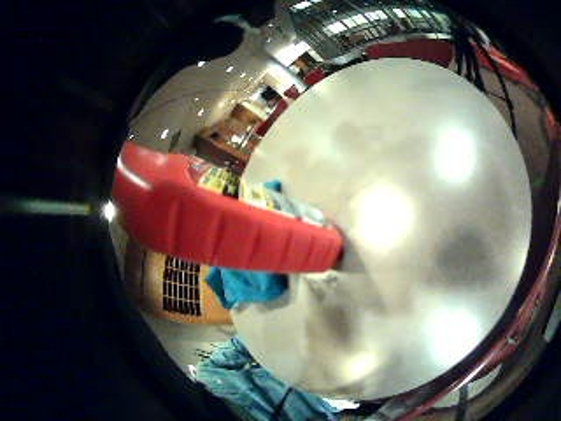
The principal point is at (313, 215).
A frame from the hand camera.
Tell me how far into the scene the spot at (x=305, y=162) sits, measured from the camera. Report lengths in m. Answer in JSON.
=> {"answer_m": 0.216}
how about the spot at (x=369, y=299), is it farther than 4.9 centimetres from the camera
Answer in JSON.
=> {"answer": true}
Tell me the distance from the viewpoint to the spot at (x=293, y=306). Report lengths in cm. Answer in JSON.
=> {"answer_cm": 14.0}
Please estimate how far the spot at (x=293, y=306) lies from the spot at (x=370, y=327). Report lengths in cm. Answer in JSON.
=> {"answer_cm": 9.7}
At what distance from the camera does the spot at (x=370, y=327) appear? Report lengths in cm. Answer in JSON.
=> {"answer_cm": 7.5}
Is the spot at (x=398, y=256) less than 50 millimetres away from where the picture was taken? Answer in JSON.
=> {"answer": false}
